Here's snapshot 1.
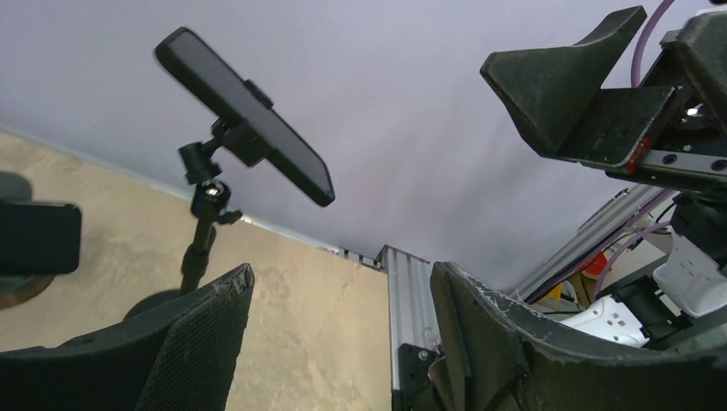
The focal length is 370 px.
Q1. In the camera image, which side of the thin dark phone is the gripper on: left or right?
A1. Right.

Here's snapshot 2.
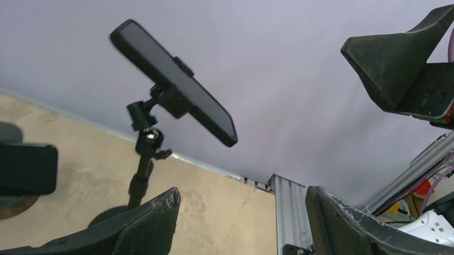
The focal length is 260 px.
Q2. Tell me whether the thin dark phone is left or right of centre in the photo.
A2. Left.

